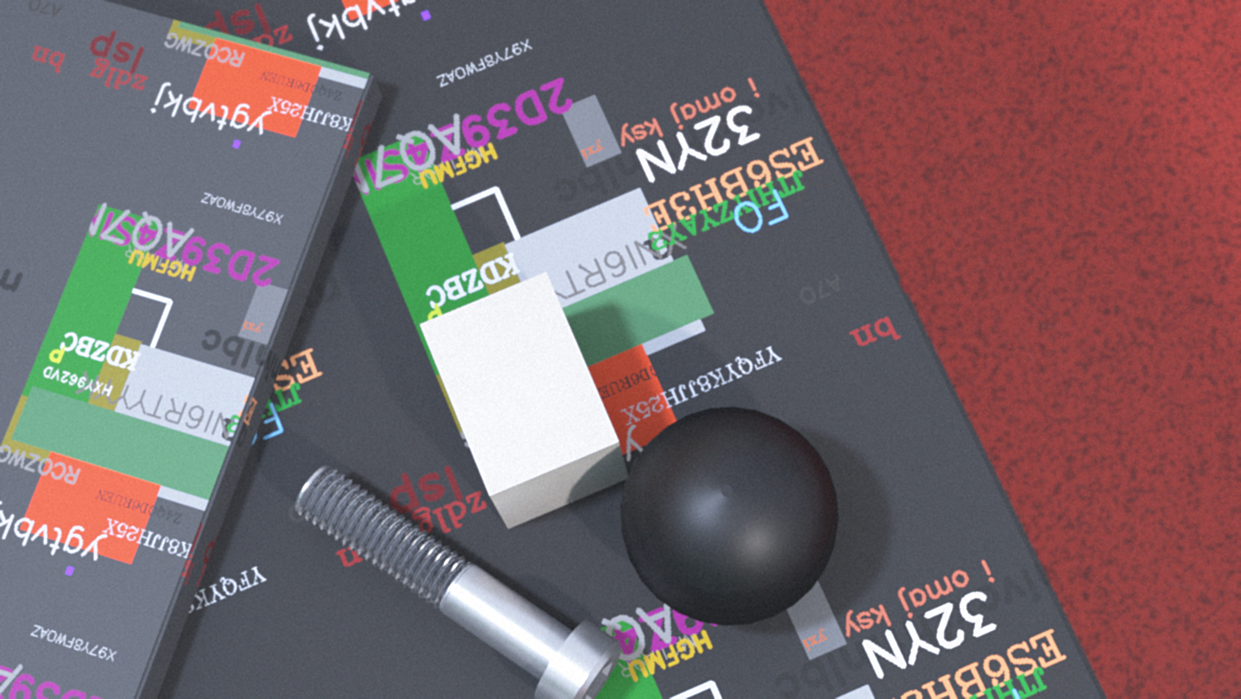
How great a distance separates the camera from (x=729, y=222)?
62.0 cm

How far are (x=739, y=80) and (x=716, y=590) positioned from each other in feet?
0.539

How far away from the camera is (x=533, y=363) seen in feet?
1.866

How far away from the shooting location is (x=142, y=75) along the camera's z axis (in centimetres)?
62.8

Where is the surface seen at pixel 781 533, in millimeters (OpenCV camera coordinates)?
(40, 46, 541)

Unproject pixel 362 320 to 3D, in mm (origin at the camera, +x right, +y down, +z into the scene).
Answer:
(-73, -8, 619)

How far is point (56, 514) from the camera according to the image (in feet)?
1.942

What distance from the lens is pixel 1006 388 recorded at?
132.1cm

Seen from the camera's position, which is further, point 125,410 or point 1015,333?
point 1015,333

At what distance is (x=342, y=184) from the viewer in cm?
62.5

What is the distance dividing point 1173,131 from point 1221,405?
0.179 metres

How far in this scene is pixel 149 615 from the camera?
22.92 inches

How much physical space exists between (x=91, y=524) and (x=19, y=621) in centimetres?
3.2

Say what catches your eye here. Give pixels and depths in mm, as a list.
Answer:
- ball (729, 515): 538 mm

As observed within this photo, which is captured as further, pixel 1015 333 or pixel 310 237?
pixel 1015 333

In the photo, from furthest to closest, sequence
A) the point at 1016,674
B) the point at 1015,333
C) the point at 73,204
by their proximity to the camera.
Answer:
the point at 1015,333, the point at 73,204, the point at 1016,674

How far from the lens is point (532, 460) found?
22.10 inches

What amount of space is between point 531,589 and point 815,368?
0.100 metres
